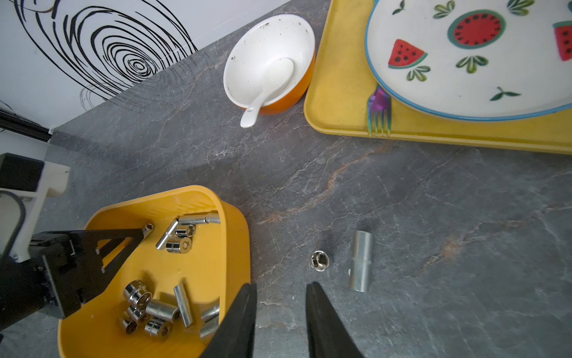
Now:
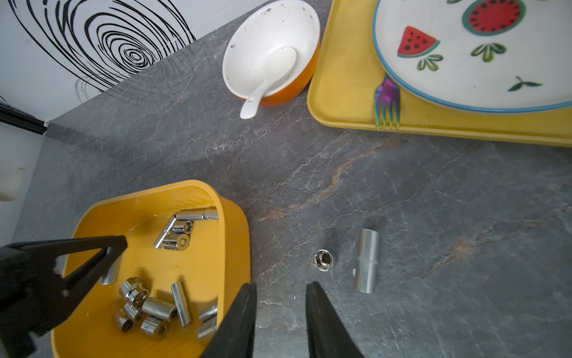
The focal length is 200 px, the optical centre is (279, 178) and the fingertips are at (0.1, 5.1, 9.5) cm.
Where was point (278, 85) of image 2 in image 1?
[276, 95]
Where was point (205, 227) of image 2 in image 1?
[207, 230]
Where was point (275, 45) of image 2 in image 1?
[273, 56]
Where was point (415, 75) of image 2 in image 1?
[405, 85]
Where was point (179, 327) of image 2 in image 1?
[182, 328]
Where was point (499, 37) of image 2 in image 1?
[481, 50]
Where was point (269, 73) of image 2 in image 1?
[268, 83]
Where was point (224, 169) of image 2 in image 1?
[224, 174]
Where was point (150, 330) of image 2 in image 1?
[154, 331]
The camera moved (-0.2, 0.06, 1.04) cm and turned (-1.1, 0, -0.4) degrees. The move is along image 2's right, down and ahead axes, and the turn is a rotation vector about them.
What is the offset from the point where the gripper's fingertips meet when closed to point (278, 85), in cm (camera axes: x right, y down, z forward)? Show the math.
In image 1: (276, 95)
Lens distortion: small
With the camera's turn undone = (276, 95) rotated by (1.1, 0, 0.4) degrees = (277, 90)
Disparity in y = 90 - 85 = 5 px, too small to triangulate
Depth: about 20.8 cm
Right of the camera: about -0.2 cm
Down from the camera: about -9.0 cm
Offset = (right, down, depth) - fingertips = (-0.2, -9.0, 20.8) - (0.1, 5.1, 9.5) = (-0.3, -14.1, 11.3) cm
Would closing now pinch that exact spot? no
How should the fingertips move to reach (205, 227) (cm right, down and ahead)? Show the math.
In image 1: (207, 230)
Lens distortion: small
With the camera's turn undone = (207, 230) rotated by (1.1, 0, 0.4) degrees = (207, 225)
Disparity in x = 207 - 205 = 2 px, too small to triangulate
Depth: about 25.6 cm
Right of the camera: about -9.5 cm
Down from the camera: about 5.8 cm
Offset = (right, down, depth) - fingertips = (-9.5, 5.8, 25.6) - (0.1, 5.1, 9.5) = (-9.6, 0.7, 16.1) cm
Would closing now pinch that exact spot? no
